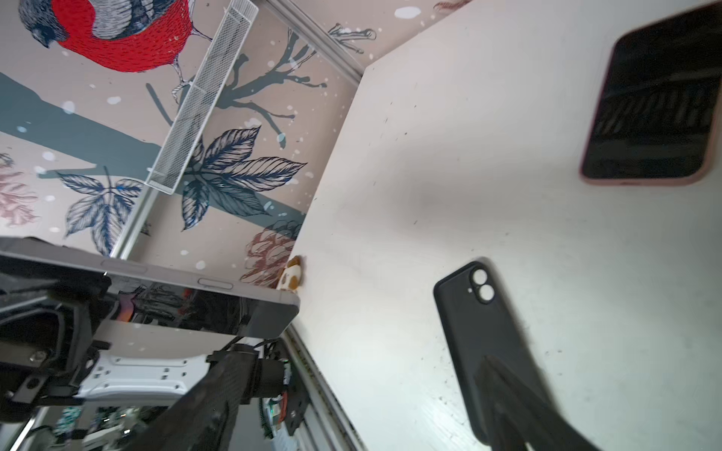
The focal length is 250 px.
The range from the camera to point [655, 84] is 216 mm.
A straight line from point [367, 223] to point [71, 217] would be 648 mm long.
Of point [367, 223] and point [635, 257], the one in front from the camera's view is point [635, 257].
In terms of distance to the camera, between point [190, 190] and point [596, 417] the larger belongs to point [190, 190].
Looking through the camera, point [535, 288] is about 242 mm away.
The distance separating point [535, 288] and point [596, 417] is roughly 94 mm.
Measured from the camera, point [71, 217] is 551 mm away.
